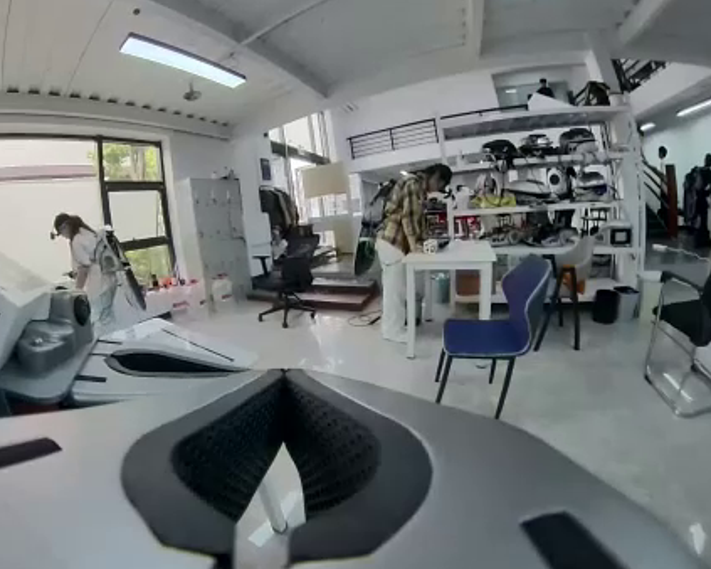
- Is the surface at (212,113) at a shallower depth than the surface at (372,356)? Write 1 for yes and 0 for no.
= 0
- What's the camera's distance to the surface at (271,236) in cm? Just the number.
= 421
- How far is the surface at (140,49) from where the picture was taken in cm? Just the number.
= 88
